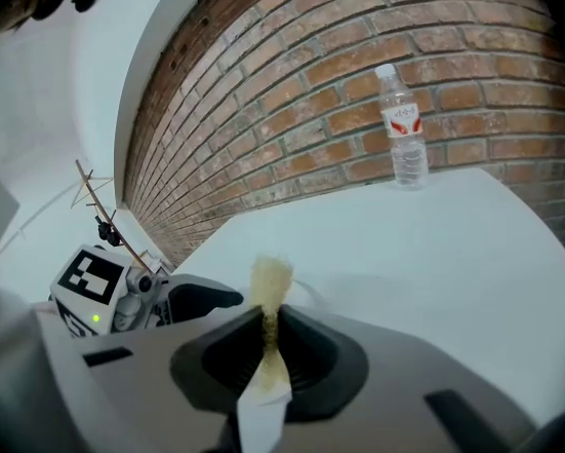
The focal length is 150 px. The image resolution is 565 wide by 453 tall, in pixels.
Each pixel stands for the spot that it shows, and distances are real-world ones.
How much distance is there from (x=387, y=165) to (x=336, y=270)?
0.28 m

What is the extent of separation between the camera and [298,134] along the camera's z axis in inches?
13.67

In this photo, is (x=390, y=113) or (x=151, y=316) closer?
(x=151, y=316)

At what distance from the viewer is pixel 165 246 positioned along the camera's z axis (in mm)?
1556

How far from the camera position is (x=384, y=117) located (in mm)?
217

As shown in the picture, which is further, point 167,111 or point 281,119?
point 167,111

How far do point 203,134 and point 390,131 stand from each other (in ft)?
1.78

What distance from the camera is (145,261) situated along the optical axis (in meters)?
1.62

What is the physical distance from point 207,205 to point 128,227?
203.1 cm

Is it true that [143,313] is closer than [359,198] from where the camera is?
Yes

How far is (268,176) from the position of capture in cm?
45.6

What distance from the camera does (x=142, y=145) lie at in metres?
0.64

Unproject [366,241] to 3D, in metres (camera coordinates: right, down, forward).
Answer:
(0.123, 0.022, 0.211)

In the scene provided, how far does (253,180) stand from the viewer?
1.604ft

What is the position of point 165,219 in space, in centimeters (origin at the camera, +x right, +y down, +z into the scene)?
(-94.8, -6.0, 106.0)

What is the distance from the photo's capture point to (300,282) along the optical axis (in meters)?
0.20

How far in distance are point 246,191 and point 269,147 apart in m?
0.19
